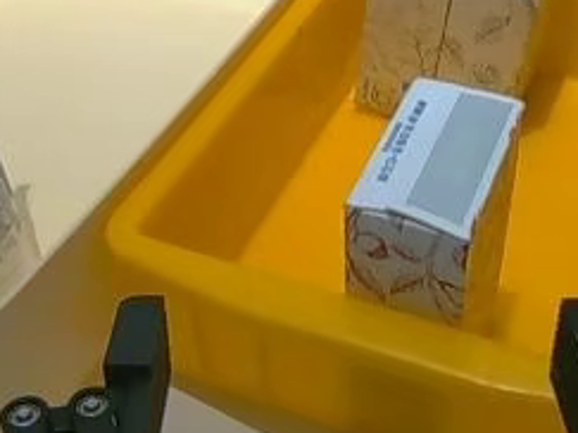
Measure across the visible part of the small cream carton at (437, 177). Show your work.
Actual span ≈ 6.9 cm
Edges: (407, 311), (459, 86)
Span in pixels = √((459 - 407)² + (311 - 86)²) = 231 px
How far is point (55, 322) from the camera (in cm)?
28.9
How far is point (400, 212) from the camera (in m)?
0.245
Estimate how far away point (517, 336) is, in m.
0.343
